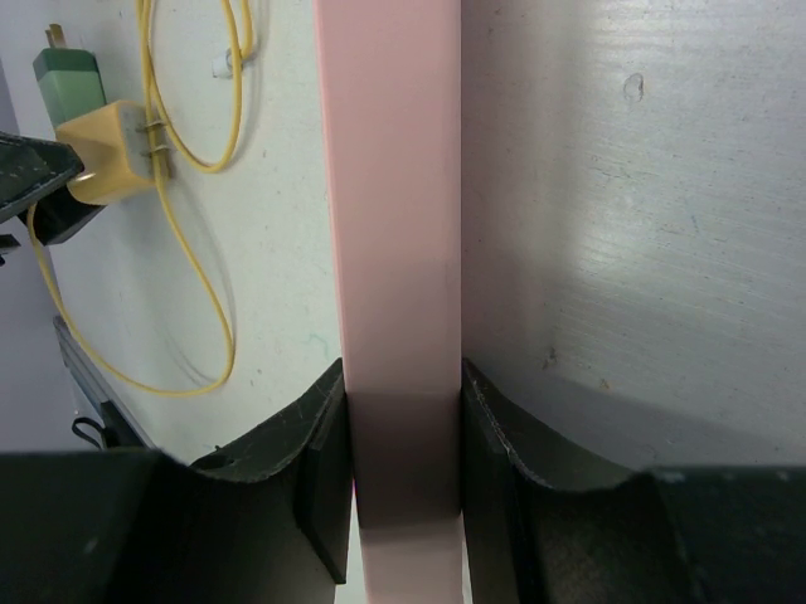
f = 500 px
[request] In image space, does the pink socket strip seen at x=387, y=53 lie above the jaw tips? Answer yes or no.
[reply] Yes.
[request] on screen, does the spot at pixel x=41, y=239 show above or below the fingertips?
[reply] Above.
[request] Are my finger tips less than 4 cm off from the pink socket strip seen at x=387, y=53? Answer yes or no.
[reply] No.
